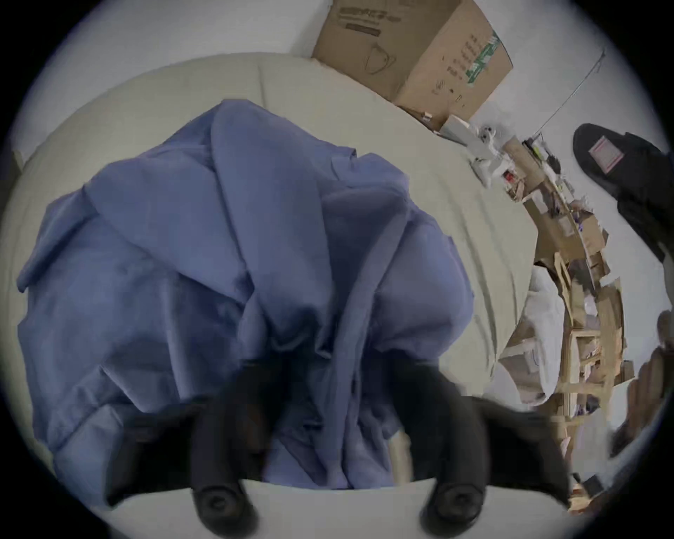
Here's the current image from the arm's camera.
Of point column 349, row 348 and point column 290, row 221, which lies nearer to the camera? Point column 349, row 348.
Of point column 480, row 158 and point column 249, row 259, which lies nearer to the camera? Point column 249, row 259.
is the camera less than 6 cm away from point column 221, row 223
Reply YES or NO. NO.
